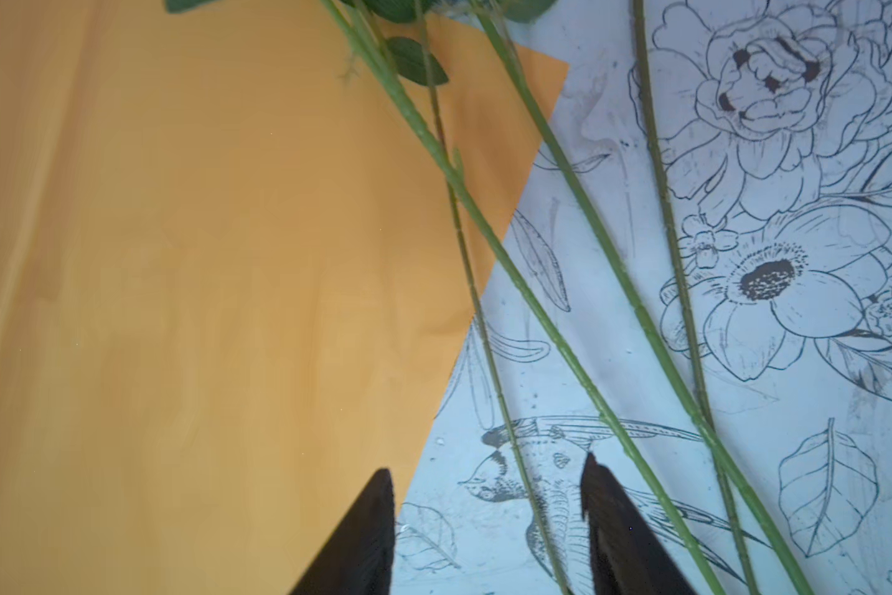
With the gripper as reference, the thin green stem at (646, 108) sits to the right.
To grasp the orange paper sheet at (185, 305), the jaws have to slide left.
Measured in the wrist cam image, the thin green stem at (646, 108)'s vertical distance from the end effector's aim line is 56 millimetres up.
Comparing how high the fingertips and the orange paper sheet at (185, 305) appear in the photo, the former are lower.
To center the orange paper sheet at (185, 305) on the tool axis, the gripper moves 170 millimetres left and 46 millimetres down.
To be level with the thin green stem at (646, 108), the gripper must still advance 135 millimetres.
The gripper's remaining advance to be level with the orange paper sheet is 142 millimetres.
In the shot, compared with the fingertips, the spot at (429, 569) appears lower.
